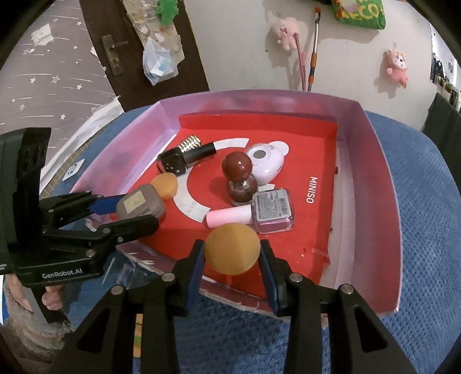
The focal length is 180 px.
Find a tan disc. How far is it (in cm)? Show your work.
Position in the image: (232, 247)
Endpoints: (232, 223), (232, 275)
Size in pixels = 275 - 223 = 52 px
Actual size: about 3.5 cm
Distance from the camera = focal length * actual size / size in pixels = 180 * 3.5 / 52 = 12.1 cm
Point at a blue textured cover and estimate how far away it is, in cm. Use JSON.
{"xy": [219, 339], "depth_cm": 10.7}
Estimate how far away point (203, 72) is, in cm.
117.2
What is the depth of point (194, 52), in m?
0.979
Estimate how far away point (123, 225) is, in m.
0.121
